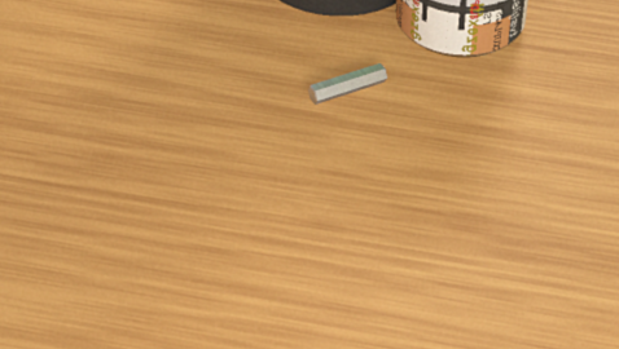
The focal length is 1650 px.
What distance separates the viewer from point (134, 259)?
28.39 inches

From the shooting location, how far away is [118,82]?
0.811m

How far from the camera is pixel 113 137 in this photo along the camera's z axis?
780mm

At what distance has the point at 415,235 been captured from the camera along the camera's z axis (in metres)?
0.732

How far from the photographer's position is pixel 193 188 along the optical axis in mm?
755

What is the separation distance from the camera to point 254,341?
68.6 cm
